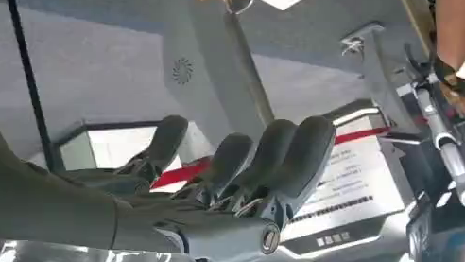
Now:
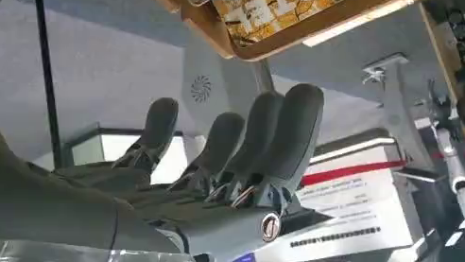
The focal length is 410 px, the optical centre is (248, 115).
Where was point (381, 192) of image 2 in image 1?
[370, 161]
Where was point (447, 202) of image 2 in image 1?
[434, 164]
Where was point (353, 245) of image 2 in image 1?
[347, 215]
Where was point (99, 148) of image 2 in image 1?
[88, 146]
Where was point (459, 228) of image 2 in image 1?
[448, 189]
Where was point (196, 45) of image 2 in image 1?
[172, 28]
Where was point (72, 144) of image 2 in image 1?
[60, 143]
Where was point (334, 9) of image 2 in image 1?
out of view
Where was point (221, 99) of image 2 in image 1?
[204, 79]
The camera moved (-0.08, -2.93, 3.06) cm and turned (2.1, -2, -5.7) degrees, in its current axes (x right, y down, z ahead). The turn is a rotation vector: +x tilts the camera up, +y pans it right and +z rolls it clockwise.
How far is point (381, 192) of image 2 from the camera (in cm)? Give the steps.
Match in image 1: (370, 161)
Lens distortion: small
Corrected for the turn = (370, 161) rotated by (-2.1, 2, 5.7) degrees = (380, 190)
Parallax in y = 190 - 192 = -2 px, too small to triangulate
Depth ≈ 603.3 cm
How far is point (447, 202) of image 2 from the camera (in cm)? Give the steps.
Match in image 1: (434, 164)
Lens distortion: small
Corrected for the turn = (434, 164) rotated by (-2.1, 2, 5.7) degrees = (446, 200)
Parallax in y = 200 - 202 = -2 px, too small to triangulate
Depth ≈ 595.5 cm
